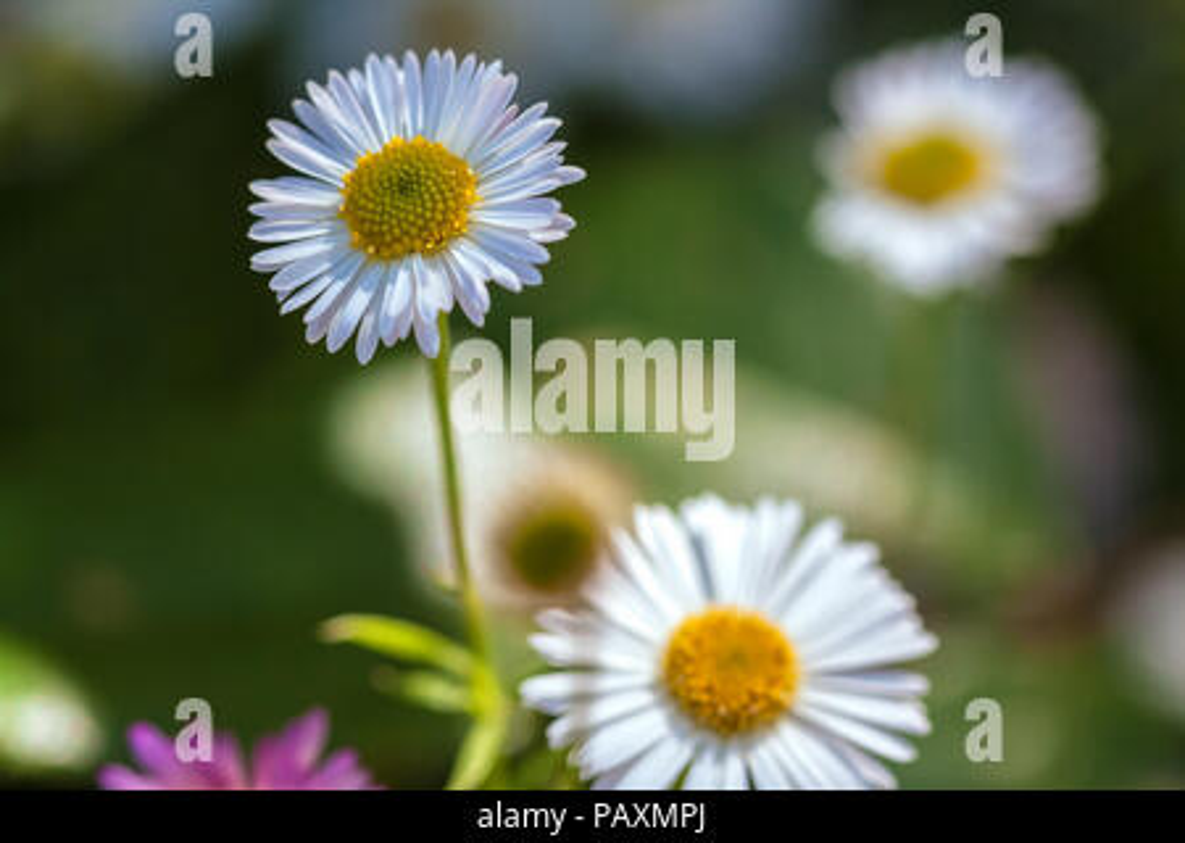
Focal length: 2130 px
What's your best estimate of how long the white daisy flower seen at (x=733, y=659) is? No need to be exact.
1 inch
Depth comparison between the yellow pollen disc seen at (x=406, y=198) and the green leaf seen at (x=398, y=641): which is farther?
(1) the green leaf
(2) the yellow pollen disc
1
